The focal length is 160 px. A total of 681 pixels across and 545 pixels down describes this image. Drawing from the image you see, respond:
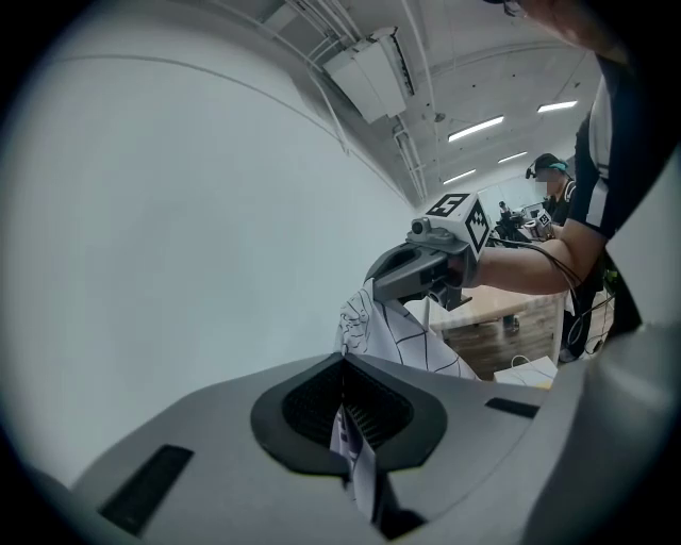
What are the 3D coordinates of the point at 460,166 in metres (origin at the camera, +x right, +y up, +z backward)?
(3.808, 3.395, -3.792)

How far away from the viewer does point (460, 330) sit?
178.9 cm

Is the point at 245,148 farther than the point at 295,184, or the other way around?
the point at 295,184

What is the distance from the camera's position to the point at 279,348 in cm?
28.8

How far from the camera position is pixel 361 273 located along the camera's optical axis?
633 mm

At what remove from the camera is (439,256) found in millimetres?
176

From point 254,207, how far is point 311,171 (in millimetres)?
342

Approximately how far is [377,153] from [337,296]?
2.713 m

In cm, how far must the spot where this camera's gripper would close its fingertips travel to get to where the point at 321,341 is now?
29.5

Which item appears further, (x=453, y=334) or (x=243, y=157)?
(x=453, y=334)

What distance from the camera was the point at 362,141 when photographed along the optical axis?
1738 mm

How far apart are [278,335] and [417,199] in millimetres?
5909

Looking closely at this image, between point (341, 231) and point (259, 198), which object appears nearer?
point (259, 198)

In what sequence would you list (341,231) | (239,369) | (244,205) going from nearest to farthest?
(239,369) → (244,205) → (341,231)

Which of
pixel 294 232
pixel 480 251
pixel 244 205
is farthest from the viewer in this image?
pixel 294 232

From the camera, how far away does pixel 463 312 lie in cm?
97.8

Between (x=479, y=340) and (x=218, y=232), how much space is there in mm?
2420

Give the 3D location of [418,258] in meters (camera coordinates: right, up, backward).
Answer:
(0.101, 0.020, -0.192)

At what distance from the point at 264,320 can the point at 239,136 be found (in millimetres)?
493

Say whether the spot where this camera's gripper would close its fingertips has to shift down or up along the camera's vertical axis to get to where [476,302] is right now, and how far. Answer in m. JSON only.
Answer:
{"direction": "down", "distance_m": 0.167}

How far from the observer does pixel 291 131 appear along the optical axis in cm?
51.9

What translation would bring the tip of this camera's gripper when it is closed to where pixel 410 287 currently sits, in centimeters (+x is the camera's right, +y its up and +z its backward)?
(7.3, 3.7, -6.5)

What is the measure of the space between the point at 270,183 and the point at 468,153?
621.1 cm

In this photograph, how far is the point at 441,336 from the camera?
3.408ft

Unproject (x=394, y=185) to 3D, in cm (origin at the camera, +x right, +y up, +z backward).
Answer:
(92.2, 149.1, -243.5)

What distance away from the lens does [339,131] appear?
0.940m

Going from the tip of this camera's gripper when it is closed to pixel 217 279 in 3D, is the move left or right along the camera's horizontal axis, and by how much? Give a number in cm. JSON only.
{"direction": "left", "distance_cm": 21.5}
